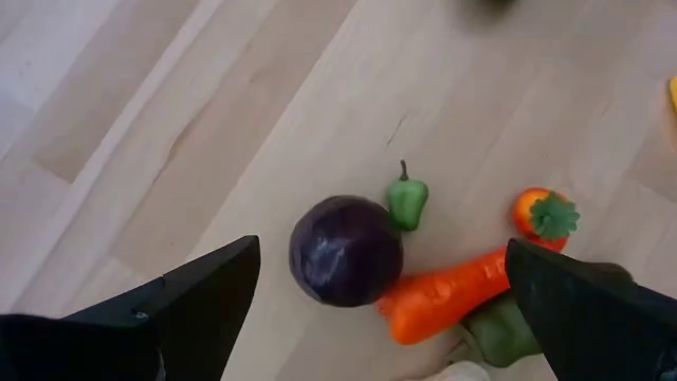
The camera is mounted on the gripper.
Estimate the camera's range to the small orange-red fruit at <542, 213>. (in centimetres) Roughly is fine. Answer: 22
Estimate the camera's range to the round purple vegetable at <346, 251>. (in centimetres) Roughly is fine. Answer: 19
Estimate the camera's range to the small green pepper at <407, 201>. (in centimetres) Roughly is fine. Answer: 22
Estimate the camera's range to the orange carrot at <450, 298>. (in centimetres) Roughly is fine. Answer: 21
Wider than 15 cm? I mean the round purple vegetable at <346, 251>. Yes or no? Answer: no
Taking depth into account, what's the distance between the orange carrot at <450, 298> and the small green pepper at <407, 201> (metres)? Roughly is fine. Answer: 0.07
